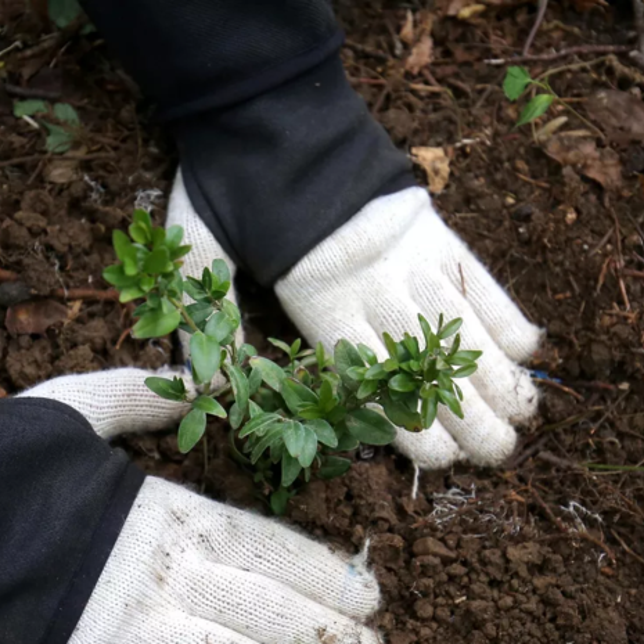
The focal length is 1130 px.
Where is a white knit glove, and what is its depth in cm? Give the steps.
Pixel: (392, 301)
Opposite edges: (176, 179), (536, 406)
Size in pixels = √((536 - 176)² + (406 - 179)²) = 426 px
Real size ≈ 18.4 cm
Distance = focal length × real size / size in pixels = 1130 × 18.4 / 426 = 48.8 cm
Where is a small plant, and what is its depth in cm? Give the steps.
Pixel: (292, 388)
Opposite edges: (104, 277), (459, 416)
Size in pixels = √((459 - 104)² + (416 - 277)²) = 381 px
Real size ≈ 13.3 cm
Distance = focal length × real size / size in pixels = 1130 × 13.3 / 381 = 39.4 cm
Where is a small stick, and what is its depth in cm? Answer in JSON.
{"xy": [593, 51], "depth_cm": 54.9}
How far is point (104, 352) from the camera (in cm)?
48.7
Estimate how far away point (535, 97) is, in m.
0.521
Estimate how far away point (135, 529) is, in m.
0.442
